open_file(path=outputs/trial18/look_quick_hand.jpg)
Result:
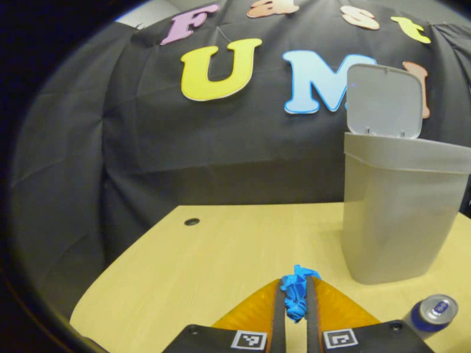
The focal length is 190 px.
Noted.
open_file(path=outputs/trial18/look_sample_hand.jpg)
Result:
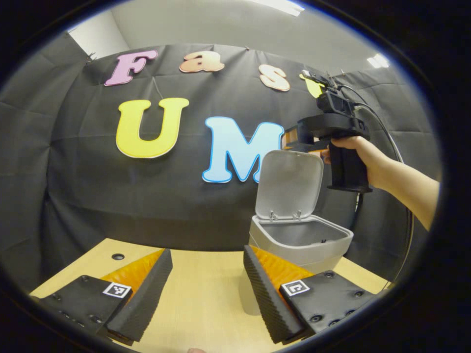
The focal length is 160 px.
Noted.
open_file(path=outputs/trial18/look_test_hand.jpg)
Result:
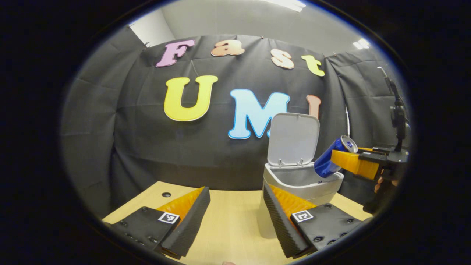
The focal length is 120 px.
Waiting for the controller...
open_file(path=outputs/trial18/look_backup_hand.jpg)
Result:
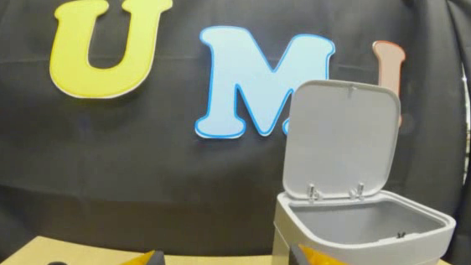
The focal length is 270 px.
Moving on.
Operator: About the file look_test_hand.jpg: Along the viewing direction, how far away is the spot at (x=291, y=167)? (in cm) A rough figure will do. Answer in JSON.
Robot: {"value_cm": 41}
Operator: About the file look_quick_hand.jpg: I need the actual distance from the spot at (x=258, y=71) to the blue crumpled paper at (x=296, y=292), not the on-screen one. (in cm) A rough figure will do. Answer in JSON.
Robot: {"value_cm": 77}
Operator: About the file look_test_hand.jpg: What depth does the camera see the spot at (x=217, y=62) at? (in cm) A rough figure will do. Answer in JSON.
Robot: {"value_cm": 66}
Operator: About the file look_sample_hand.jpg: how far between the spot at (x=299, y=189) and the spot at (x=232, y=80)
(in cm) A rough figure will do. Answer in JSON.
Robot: {"value_cm": 69}
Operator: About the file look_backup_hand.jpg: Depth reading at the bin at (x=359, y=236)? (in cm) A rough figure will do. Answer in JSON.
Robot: {"value_cm": 44}
